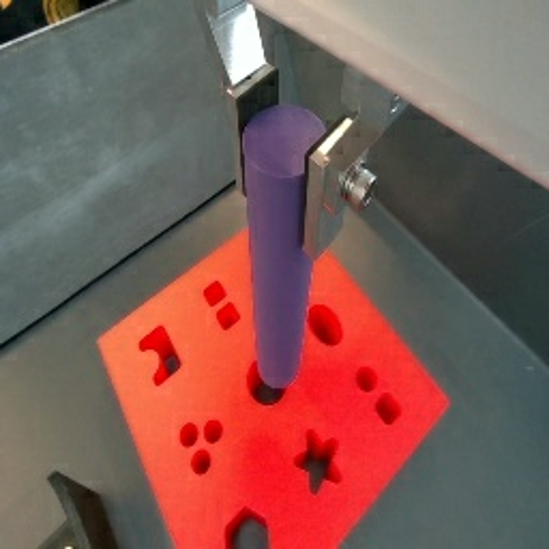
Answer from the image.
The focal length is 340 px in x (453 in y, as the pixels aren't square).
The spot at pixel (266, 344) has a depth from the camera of 20.0 cm.
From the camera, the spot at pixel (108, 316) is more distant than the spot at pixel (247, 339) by 6.7 cm.
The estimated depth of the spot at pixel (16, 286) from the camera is 36.8 cm.
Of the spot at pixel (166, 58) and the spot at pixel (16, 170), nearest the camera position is the spot at pixel (16, 170).
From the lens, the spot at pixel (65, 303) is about 38.7 cm away.
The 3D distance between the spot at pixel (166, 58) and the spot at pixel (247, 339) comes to 29.2 cm.
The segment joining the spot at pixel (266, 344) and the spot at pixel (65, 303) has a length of 30.1 cm.
